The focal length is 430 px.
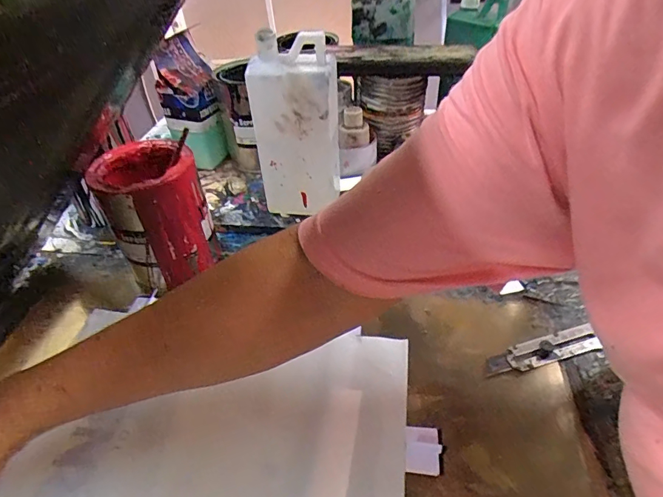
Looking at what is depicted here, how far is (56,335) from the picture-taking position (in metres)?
0.476

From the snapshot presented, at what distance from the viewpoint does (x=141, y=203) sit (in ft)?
1.406

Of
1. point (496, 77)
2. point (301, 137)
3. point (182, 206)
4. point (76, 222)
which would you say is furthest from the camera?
point (76, 222)

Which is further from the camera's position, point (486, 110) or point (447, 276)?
point (447, 276)

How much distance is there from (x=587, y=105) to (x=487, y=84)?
0.053 m

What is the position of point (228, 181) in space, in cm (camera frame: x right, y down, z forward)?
(-15.9, -10.4, 66.5)

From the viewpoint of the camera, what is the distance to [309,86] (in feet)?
1.534

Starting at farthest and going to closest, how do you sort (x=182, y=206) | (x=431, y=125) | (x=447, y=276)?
(x=182, y=206) > (x=447, y=276) > (x=431, y=125)

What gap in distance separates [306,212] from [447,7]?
160.8 centimetres

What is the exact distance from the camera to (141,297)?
49.8 cm

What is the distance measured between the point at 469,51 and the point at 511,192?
479mm

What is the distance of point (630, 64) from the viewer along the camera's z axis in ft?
0.621

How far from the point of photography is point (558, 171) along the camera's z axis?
234mm

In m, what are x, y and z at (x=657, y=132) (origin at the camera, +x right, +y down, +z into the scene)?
(0.144, -0.051, 0.190)

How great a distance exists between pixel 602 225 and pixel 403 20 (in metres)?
0.556

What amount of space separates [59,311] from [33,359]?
0.056m

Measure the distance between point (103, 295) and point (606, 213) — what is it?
1.761ft

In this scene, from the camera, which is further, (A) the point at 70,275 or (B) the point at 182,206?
(A) the point at 70,275

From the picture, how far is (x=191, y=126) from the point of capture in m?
0.643

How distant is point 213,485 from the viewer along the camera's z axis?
345 mm

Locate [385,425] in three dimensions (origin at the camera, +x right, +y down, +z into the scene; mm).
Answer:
(47, 153, 371)

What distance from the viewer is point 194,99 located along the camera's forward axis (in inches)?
24.60

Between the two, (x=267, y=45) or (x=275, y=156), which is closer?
(x=267, y=45)
